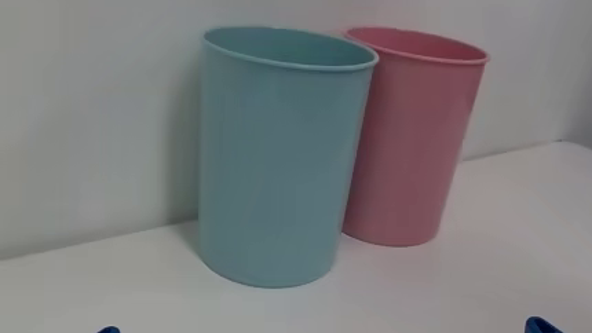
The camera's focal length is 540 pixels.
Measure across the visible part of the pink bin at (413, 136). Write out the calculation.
True size ≈ 26.0 cm
Edge pixels: (414, 245), (417, 32)
Apparent size = sqrt((417 - 414)^2 + (245 - 32)^2) = 213 px
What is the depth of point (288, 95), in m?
0.437
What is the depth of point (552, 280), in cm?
59.3
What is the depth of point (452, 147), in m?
0.593
